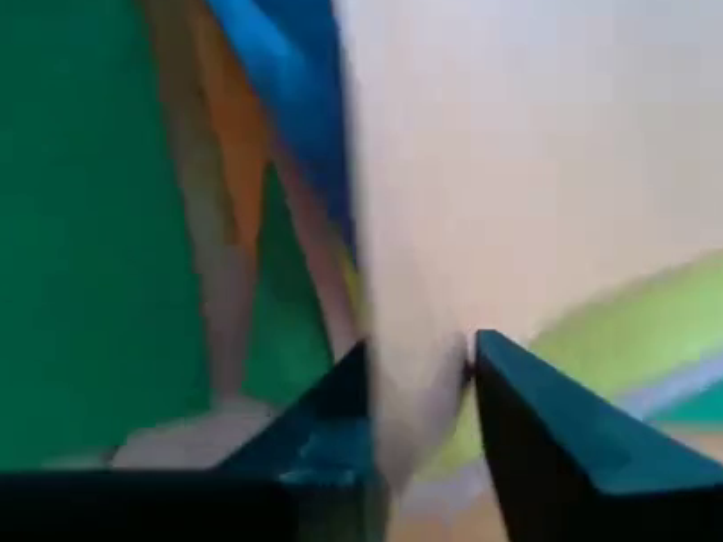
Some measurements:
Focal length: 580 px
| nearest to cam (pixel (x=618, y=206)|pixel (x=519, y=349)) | Pixel (x=519, y=349) |
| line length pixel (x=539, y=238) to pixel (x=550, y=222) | 0.8cm |
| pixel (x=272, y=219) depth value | 19.1cm |
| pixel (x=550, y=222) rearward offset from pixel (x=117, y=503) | 16.0cm |
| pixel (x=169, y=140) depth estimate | 18.7cm |
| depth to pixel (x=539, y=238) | 19.2cm |
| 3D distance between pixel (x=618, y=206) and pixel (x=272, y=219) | 12.6cm |
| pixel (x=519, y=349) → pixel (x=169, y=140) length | 13.9cm |
